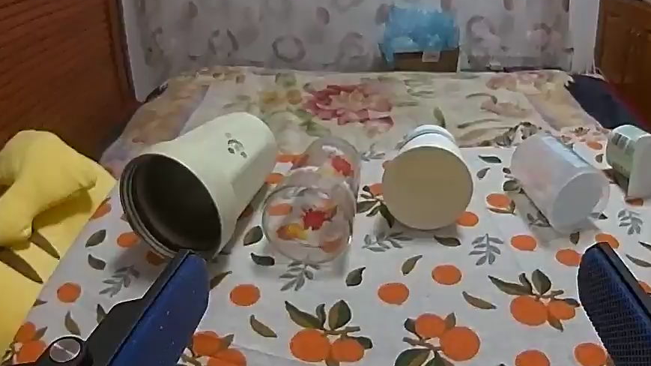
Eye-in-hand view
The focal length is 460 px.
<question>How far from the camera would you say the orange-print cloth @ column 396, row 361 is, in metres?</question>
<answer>It's about 0.242 m away.</answer>
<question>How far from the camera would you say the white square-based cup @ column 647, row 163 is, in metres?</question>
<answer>It's about 0.389 m away.</answer>
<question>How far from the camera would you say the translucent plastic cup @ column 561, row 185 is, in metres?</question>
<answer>It's about 0.337 m away.</answer>
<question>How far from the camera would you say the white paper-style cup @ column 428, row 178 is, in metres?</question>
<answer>It's about 0.349 m away.</answer>
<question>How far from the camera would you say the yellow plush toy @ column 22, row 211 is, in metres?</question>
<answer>It's about 0.418 m away.</answer>
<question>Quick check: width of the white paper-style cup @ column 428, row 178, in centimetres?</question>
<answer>Approximately 7.1 cm.</answer>
